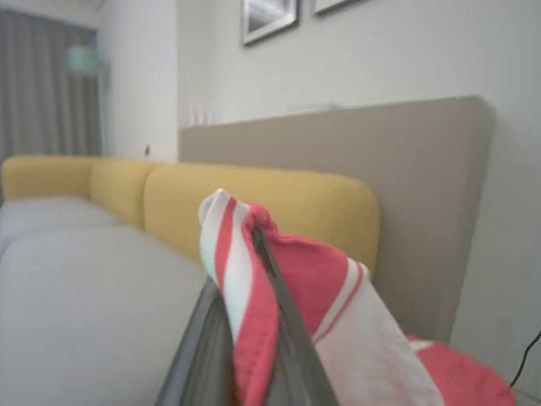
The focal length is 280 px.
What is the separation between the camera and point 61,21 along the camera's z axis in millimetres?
2531

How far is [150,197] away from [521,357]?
1518mm

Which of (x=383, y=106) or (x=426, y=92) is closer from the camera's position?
(x=383, y=106)

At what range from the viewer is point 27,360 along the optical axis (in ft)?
1.394

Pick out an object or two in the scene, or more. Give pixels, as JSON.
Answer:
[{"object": "garment", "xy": [243, 292]}]

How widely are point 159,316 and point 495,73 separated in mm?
1130

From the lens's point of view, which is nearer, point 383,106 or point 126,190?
point 383,106

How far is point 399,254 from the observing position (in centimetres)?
83.6

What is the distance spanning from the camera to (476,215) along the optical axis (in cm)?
89.3

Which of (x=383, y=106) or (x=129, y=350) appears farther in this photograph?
(x=383, y=106)

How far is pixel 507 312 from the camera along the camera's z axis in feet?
2.782

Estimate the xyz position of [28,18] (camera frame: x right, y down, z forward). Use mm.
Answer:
(-2305, -1778, 2375)

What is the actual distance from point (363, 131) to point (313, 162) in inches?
8.08

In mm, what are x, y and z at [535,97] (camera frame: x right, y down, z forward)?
(716, -285, 791)

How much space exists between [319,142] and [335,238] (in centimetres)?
45.3

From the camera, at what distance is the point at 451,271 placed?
2.593 feet

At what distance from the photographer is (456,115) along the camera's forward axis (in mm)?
743

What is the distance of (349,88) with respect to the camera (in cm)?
117.8
